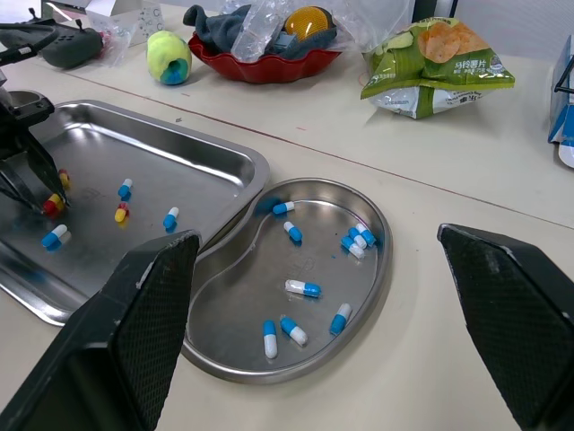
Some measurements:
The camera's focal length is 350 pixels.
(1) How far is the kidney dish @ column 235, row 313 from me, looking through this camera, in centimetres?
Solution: 22.4
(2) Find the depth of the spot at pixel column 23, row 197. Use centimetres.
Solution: 29.7
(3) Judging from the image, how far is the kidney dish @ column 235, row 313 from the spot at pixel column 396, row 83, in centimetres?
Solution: 29.8
